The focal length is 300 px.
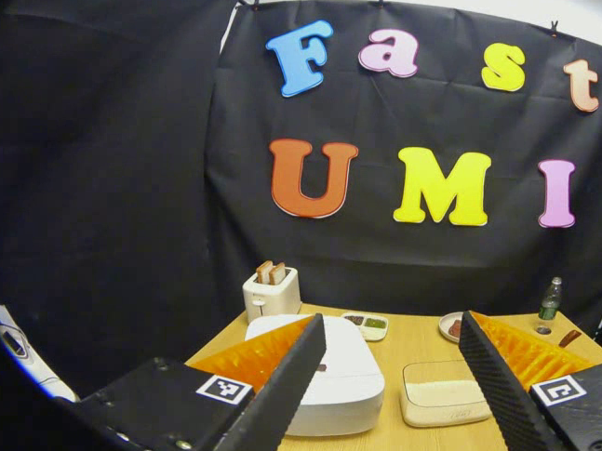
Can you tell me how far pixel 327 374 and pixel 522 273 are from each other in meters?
0.921

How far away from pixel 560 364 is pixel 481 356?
37 millimetres

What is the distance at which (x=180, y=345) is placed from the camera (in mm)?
1003

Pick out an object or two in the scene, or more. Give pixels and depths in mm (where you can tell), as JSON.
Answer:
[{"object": "divided tray", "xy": [369, 325], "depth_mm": 843}, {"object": "rice container", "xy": [446, 404]}, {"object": "rice cooker", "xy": [344, 389], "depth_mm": 333}, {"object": "boxy cream toaster", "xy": [273, 293], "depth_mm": 785}]

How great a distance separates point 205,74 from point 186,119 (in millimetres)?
212

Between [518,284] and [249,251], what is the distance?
3.412ft

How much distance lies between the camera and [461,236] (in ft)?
3.066

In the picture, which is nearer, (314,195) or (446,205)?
(446,205)

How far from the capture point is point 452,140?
88.3cm

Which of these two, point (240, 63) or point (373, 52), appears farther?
point (240, 63)

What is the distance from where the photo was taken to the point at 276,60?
100.6cm

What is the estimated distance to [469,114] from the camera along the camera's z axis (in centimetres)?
84.0

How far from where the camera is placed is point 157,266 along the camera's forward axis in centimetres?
94.4

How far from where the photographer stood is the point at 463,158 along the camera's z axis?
2.917ft

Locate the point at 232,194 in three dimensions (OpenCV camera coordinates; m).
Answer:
(-0.267, -0.122, 1.109)

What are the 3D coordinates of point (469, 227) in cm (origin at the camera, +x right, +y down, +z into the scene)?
(58.5, 1.9, 92.3)

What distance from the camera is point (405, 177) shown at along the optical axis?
0.960m
